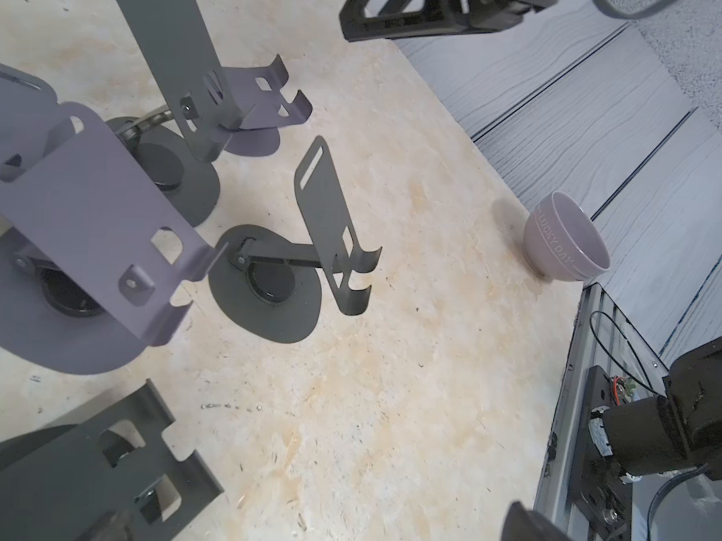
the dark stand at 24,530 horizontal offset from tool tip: Left 9.8 cm.
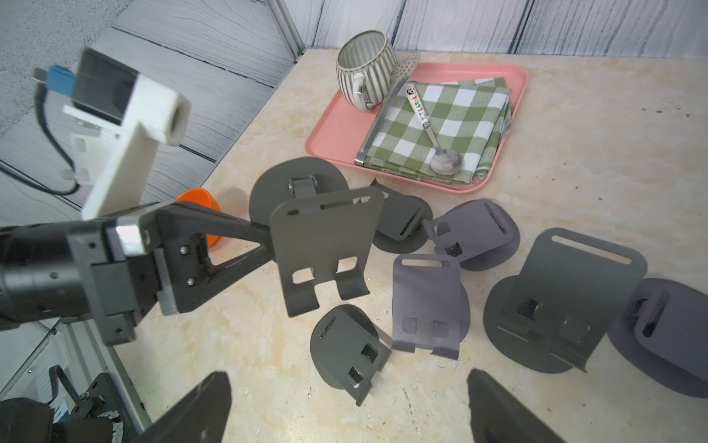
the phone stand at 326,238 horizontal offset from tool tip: Left 1.7 cm.
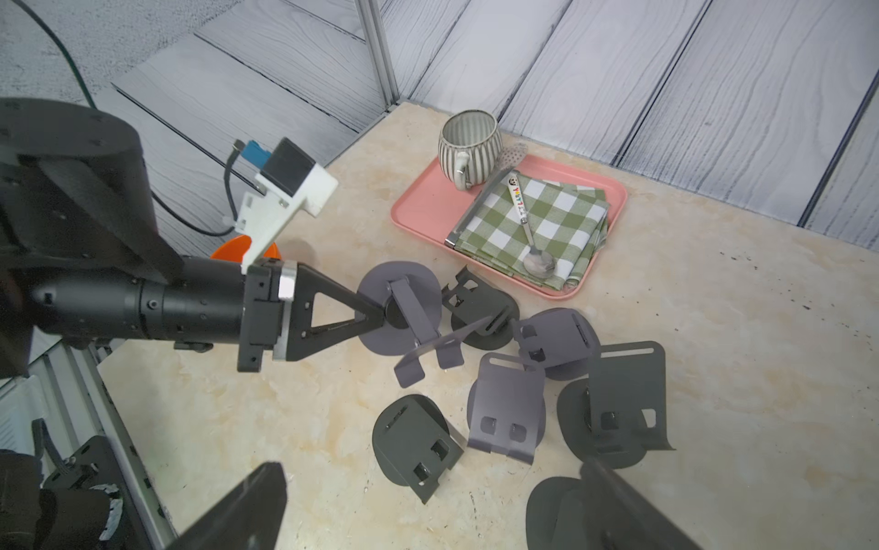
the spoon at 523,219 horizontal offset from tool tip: Right 12.2 cm.
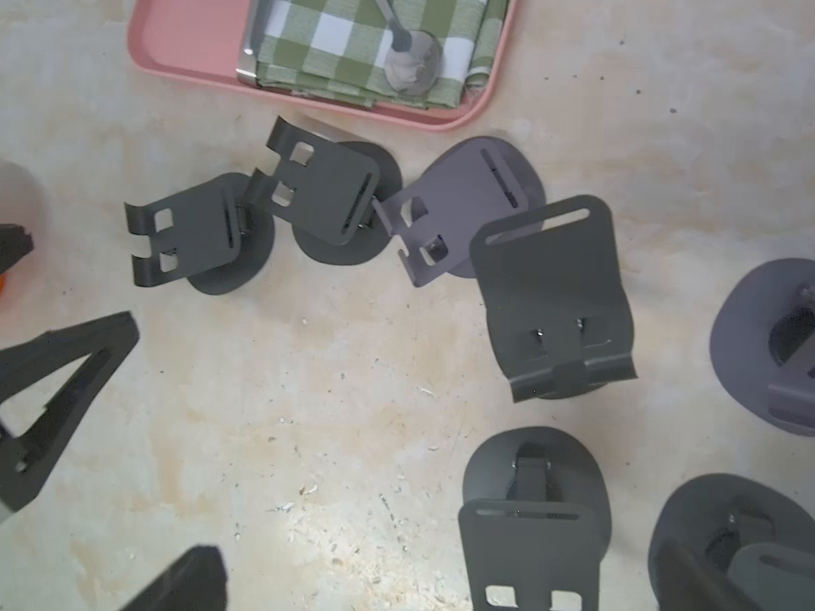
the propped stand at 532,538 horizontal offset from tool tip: Right 3.7 cm.
